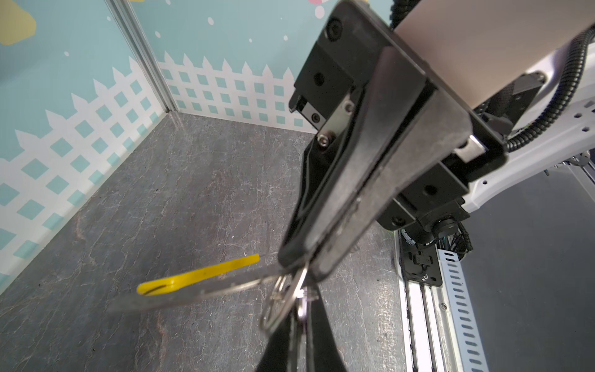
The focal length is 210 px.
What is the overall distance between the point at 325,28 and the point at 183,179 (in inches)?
21.16

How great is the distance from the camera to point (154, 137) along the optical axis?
613mm

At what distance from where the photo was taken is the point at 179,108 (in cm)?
73.7

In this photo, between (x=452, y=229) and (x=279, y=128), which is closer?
(x=452, y=229)

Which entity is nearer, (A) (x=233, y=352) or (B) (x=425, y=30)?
(B) (x=425, y=30)

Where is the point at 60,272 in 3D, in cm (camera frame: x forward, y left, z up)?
(38.9, 45.2, -16.3)

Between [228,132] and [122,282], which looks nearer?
[122,282]

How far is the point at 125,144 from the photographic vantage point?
0.598 metres

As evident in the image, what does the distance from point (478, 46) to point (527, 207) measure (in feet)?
2.090

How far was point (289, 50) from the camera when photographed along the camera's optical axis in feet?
1.738

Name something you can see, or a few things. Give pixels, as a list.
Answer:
- keyring [286,300]

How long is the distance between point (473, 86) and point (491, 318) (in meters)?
0.461

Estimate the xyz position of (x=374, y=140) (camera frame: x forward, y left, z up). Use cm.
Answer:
(6.4, -2.2, 1.1)

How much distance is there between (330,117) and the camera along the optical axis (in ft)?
0.345

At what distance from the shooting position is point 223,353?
1.078 ft

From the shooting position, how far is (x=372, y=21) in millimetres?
82

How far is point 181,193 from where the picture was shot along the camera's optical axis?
501 mm

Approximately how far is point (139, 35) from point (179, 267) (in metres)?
0.581
